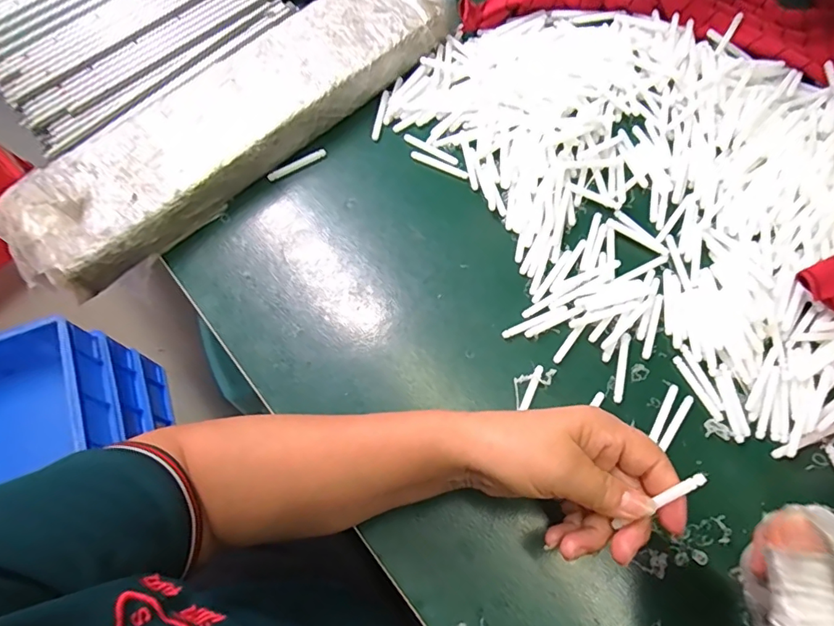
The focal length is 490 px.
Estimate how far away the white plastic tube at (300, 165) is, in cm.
46.5
